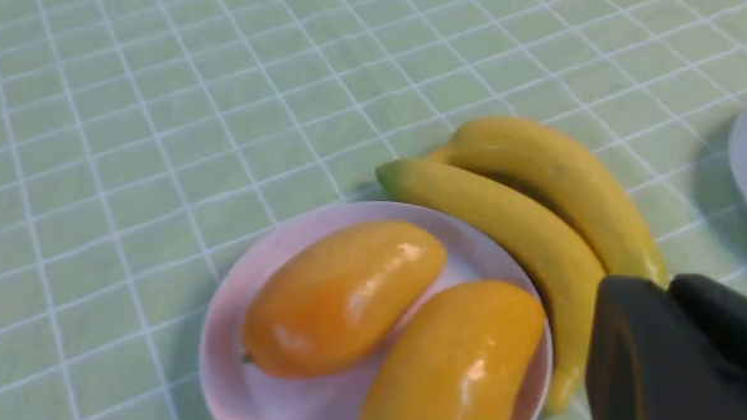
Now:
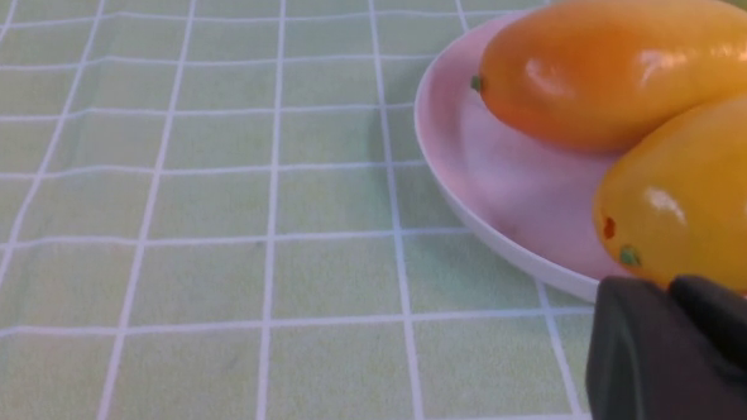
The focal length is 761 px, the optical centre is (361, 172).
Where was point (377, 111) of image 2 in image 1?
[161, 396]
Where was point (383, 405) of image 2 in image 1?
out of view
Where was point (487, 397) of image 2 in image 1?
out of view
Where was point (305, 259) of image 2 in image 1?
out of view
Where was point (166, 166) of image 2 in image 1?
out of view
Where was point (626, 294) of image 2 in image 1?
on the gripper
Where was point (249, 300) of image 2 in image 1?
out of view
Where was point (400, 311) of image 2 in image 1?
out of view
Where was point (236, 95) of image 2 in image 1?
out of view
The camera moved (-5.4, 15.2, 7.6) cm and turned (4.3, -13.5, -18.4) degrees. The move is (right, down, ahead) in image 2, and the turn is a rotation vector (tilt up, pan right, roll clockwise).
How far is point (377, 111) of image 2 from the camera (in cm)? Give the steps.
Match in image 1: (161, 396)
Lens distortion: small
Corrected for the turn = (161, 396) rotated by (-4.3, 13.5, 18.4) degrees = (272, 402)
Parallax in y = 402 − 111 = 291 px
Pixels from centre = 402 − 172 = 230 px
Depth = (focal length × move down − pixels from centre × move ahead) / parallax = (761 × 15.2 − 230 × 7.6) / 291 = (11567.2 − 1748) / 291 = 9819.2 / 291 = 33.7 cm
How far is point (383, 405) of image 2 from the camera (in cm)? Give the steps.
Match in image 1: out of view, so can't triangulate
Estimated depth ≈ 23.3 cm
